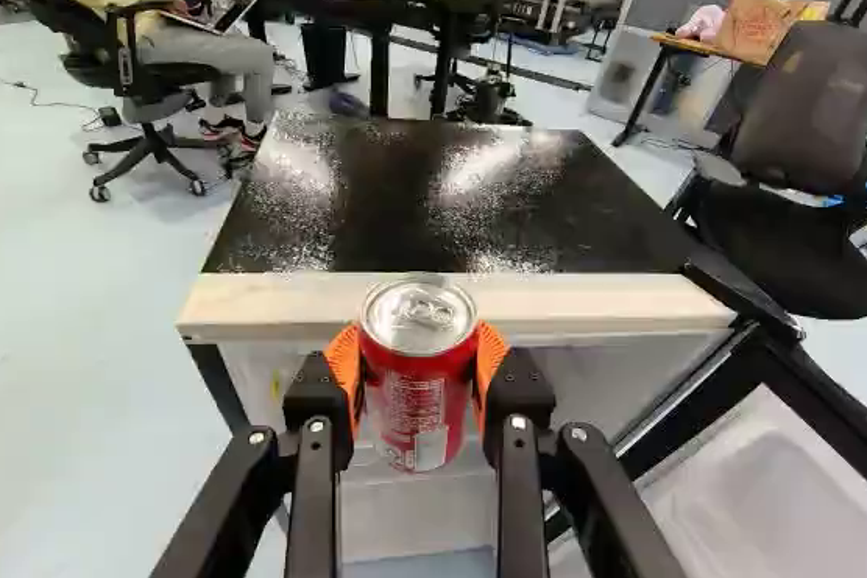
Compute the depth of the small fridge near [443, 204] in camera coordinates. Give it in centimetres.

38.4

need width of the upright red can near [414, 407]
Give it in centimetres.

4.6

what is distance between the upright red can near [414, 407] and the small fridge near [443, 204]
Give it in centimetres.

25.3

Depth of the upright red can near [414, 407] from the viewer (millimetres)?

170

